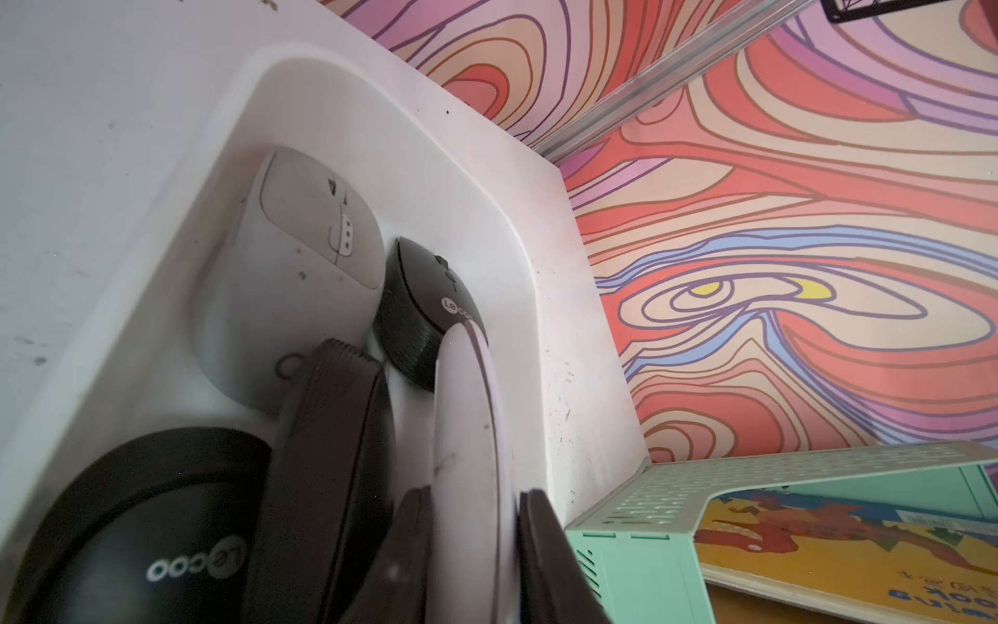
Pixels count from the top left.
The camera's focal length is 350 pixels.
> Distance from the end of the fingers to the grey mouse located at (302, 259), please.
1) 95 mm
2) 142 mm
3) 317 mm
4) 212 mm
1
